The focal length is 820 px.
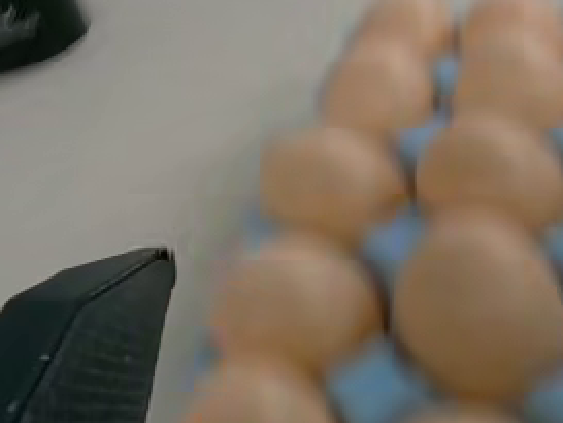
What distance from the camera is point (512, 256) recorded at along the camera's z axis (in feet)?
0.54

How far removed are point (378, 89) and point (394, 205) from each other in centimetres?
4.7

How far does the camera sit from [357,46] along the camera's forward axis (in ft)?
0.89

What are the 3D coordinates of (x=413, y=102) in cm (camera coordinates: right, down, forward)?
(3.9, -3.3, 24.2)

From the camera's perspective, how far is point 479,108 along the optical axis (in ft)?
0.74

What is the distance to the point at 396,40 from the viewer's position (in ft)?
0.88

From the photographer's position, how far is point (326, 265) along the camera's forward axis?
18.3 cm

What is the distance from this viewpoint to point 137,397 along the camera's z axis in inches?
3.61

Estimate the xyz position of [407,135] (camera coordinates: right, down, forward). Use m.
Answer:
(0.036, -0.022, 0.232)

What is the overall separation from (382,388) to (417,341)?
0.01 meters

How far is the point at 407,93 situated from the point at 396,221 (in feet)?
0.17

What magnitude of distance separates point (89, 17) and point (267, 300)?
13.75 inches

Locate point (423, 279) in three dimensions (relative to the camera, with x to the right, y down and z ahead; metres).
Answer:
(0.030, 0.014, 0.168)

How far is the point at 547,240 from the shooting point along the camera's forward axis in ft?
0.59

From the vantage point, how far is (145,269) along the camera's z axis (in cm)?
9.8

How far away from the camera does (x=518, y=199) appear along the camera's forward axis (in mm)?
187

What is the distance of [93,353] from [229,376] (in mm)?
89
